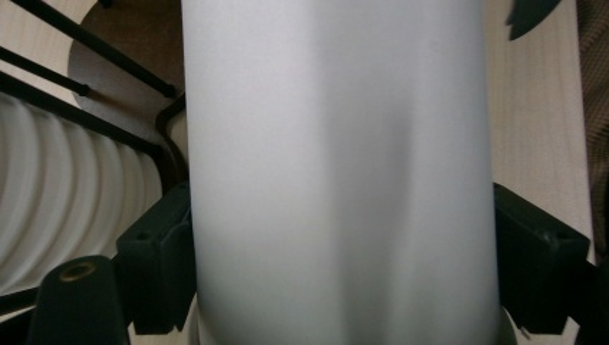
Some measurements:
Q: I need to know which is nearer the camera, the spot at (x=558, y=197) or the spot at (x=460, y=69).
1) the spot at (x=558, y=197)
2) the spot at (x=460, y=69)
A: 2) the spot at (x=460, y=69)
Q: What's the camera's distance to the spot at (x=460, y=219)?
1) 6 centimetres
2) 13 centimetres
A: 1) 6 centimetres
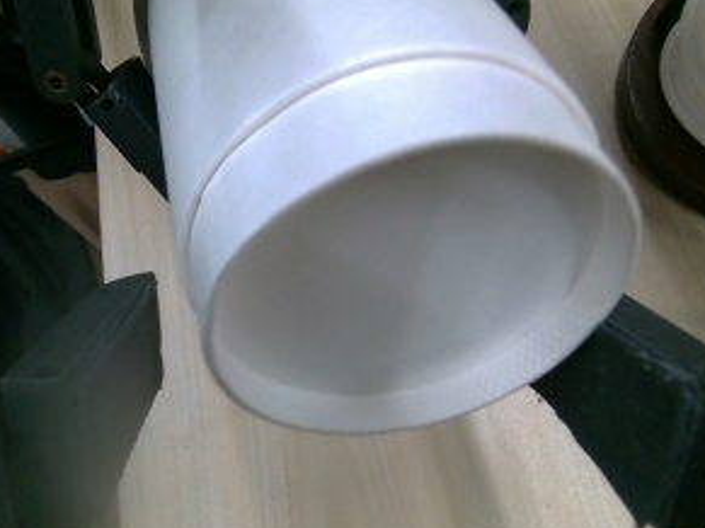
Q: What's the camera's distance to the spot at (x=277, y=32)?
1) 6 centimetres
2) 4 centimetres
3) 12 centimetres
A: 1) 6 centimetres
